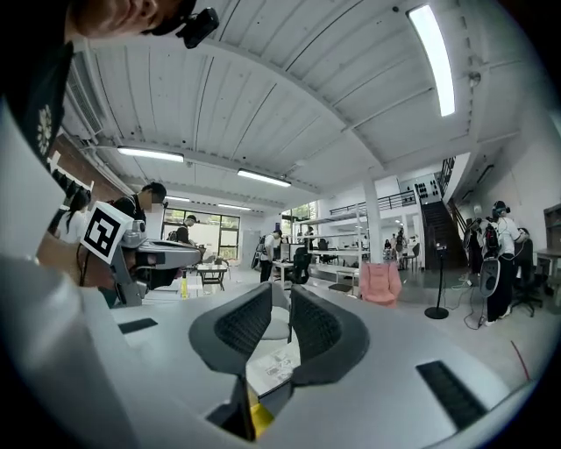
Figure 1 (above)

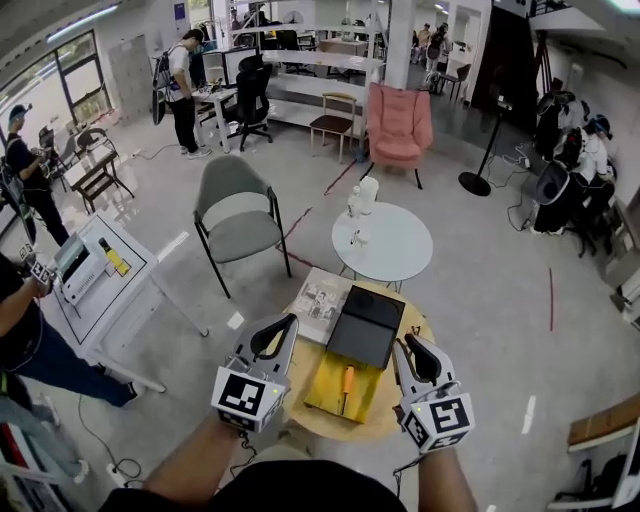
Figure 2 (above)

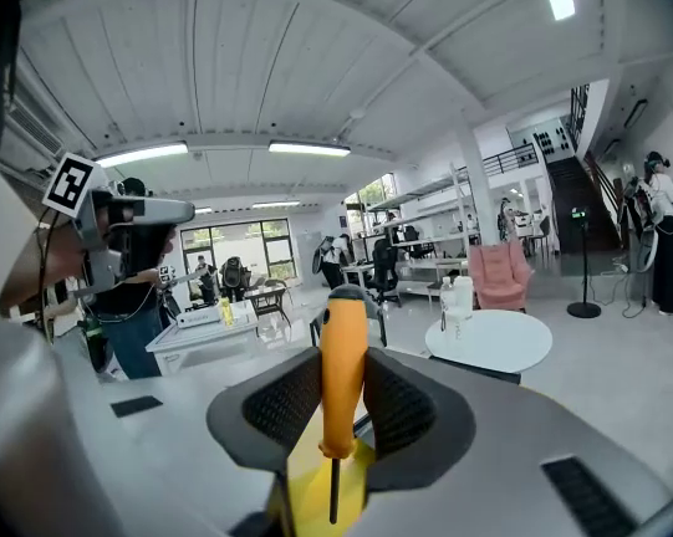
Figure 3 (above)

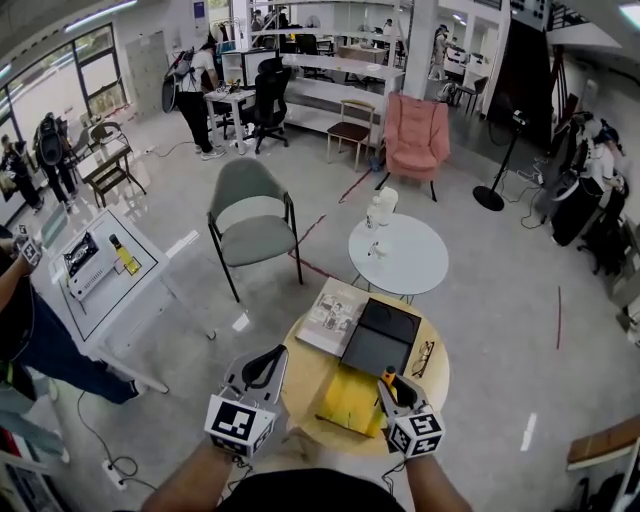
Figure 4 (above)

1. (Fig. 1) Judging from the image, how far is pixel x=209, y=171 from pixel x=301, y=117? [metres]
2.55 meters
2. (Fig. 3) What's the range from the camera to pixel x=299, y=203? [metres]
5.12 meters
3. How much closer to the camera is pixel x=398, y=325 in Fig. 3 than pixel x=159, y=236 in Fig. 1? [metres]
2.02 meters
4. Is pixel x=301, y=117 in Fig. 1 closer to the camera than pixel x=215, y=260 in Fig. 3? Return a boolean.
True
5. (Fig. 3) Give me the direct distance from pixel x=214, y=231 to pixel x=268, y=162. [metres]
3.07 meters
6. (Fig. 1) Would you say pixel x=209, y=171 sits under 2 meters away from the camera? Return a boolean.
False
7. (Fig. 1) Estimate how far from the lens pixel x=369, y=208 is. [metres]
2.64 meters
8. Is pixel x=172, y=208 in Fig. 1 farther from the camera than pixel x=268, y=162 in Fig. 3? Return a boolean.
True
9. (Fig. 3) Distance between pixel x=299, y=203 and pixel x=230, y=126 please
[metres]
3.19 meters
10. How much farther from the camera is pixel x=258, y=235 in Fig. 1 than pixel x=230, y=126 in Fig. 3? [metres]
3.84 meters
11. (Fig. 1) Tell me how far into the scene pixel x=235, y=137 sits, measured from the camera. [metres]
1.98 meters
